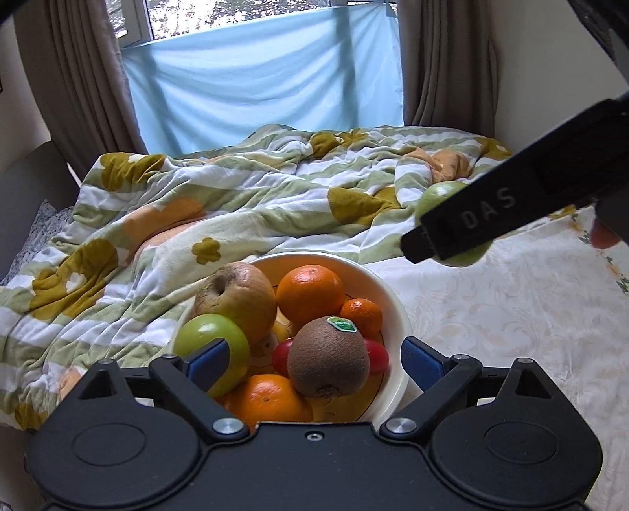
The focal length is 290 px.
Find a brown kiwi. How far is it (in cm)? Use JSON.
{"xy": [328, 361], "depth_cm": 16.8}
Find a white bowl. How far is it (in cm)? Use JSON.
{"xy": [361, 282], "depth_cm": 25.6}
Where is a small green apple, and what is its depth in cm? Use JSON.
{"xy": [201, 329], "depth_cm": 16.8}
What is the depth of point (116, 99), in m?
0.864
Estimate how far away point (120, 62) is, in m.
0.772
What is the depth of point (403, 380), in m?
0.180
